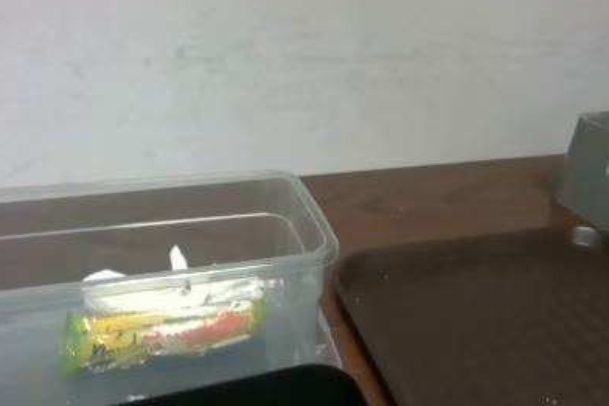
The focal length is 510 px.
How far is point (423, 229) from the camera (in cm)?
52.3
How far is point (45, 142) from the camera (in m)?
0.511
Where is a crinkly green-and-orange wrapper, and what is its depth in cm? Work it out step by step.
Location: (117, 339)
Opposite edges: (63, 344), (258, 328)
Size in the image = √((258 − 63)² + (344 − 328)²) = 196 px
Actual size ≈ 9.8 cm
Depth = focal length × actual size ÷ size in the image = 510 × 9.8 ÷ 196 = 25.5 cm
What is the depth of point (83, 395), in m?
0.269
